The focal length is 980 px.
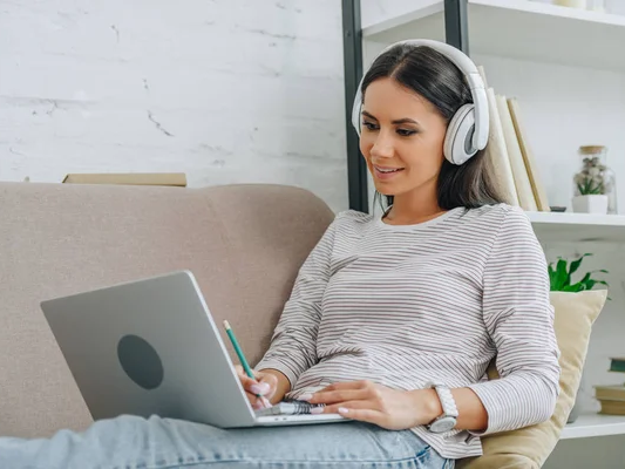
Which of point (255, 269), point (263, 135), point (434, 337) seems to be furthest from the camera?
point (263, 135)

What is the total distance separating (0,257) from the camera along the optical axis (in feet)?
4.92

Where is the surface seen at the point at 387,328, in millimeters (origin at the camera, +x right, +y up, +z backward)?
(113, -142, -1480)

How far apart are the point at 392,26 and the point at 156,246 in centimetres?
76

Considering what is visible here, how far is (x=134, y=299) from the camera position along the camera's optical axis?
111 centimetres

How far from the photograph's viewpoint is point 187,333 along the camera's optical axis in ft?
3.55

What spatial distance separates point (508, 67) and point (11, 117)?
1.16 meters

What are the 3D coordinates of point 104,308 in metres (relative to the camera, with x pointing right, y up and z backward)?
(-0.24, -0.09, -1.16)

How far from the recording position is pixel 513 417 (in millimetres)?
1323

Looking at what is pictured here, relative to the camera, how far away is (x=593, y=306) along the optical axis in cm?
151

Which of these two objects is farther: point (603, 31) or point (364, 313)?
point (603, 31)

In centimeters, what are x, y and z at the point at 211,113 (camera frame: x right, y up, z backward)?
(-21, 25, -206)

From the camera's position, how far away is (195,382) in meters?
1.12

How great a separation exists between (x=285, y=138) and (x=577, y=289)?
0.69m

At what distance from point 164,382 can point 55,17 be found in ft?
3.27

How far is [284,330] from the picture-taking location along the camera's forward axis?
5.36ft

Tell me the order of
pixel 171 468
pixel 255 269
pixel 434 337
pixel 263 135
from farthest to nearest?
pixel 263 135 > pixel 255 269 > pixel 434 337 > pixel 171 468

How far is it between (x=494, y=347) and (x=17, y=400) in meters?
0.71

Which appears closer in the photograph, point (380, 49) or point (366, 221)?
point (366, 221)

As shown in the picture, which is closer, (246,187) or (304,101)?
(246,187)

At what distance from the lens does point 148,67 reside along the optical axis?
1.99 m

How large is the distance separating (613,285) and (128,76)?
1.31 m

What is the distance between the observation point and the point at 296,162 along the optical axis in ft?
7.05
